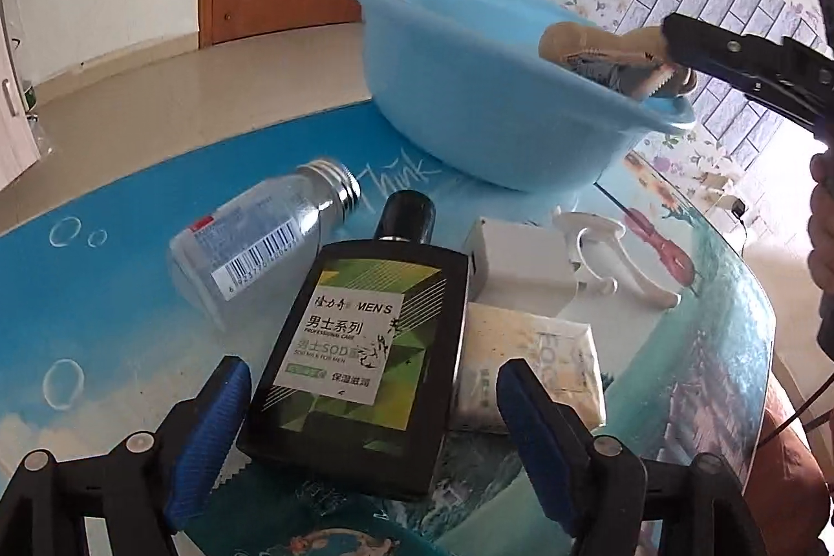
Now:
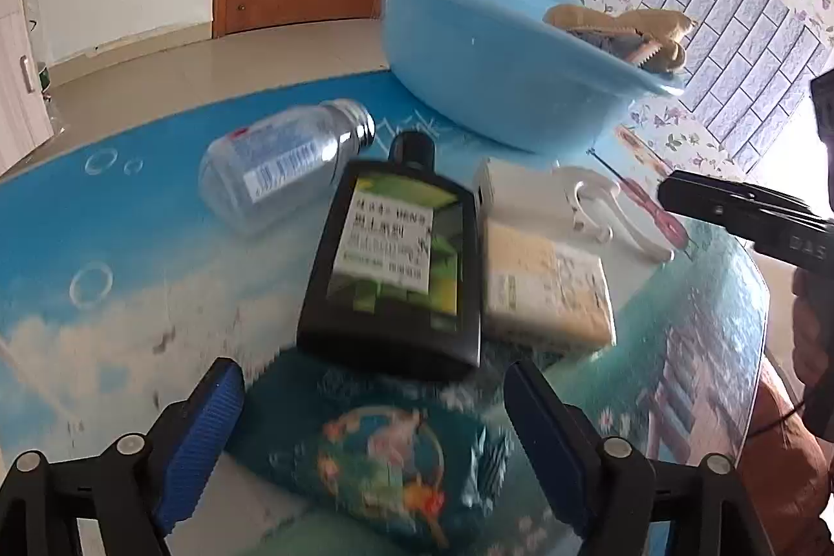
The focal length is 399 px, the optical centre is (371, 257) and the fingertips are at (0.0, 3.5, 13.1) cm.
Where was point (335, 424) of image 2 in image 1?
[302, 540]
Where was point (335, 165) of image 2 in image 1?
[317, 238]
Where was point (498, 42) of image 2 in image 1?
[486, 80]
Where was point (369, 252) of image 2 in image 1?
[315, 361]
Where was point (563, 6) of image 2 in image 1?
[562, 24]
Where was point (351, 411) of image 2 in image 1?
[321, 530]
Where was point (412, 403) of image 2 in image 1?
[384, 526]
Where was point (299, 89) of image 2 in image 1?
[277, 131]
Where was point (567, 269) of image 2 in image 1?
[550, 349]
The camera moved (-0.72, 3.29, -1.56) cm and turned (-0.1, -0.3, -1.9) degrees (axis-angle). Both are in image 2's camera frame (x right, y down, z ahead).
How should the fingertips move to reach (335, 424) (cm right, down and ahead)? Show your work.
In image 1: (302, 540)
Lens distortion: too large to triangulate
Estimated depth: about 11.9 cm
Right of the camera: about -1.1 cm
Down from the camera: about 5.3 cm
From the fingertips = (right, down, depth) - fingertips = (-1.1, 5.3, 11.9) - (0.0, 3.5, 13.1) = (-1.1, 1.8, -1.2) cm
Is that point where the fingertips would close? maybe
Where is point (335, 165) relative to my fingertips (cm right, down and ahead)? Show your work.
In image 1: (317, 238)
Lens distortion: small
Corrected for the turn = (317, 238) rotated by (0.1, 0.3, 1.9) degrees = (320, 236)
Disparity in y = 236 - 165 = 71 px
Pixels from centre = 236 - 257 = -21 px
Depth = (focal length * move down - pixels from centre * move ahead) / disparity = (399 * 3.29 - (-21) * (-1.56)) / 71 = (1312.71 - 32.76) / 71 = 1279.95 / 71 = 18.0 cm
Right of the camera: about -1.7 cm
Down from the camera: about -4.3 cm
From the fingertips = (right, down, depth) - fingertips = (-1.7, -4.3, 18.0) - (0.0, 3.5, 13.1) = (-1.7, -7.8, 4.9) cm
Is that point where the fingertips would close? no
